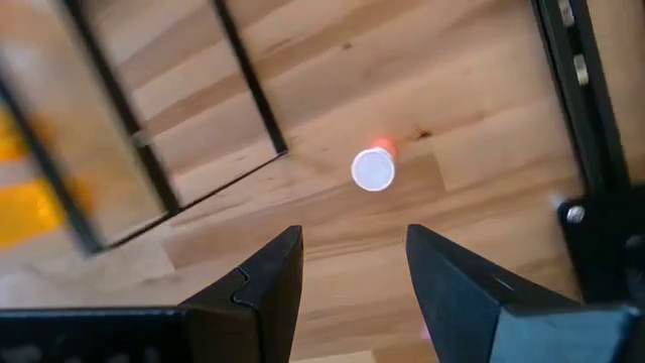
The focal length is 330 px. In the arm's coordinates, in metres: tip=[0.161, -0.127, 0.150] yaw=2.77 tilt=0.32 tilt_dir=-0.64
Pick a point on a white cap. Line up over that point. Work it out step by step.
White cap: pixel (373, 168)
Spot straight below the gripper: (396, 169)
Gap right in the picture ≈ -0.014 m
Gap up in the picture ≈ 0.000 m
Picture right, in the arm's axes = (cos(yaw), sin(yaw)) = (cos(2.77), sin(2.77)) = (-0.932, 0.363)
Picture up, in the arm's axes = (-sin(yaw), cos(yaw)) = (-0.363, -0.932)
Move = gap right × picture right + gap up × picture up = -0.014 × (-0.932, 0.363) + 0.000 × (-0.363, -0.932) = (0.013, -0.005) m
Target = tip + move = (0.161, -0.127) + (0.013, -0.005) = (0.174, -0.132) m
Distance to move = √(0.013² + (-0.005)²) = 0.014 m
Lined up already (within 0.02 m)? 0.014 < 0.02, so yes
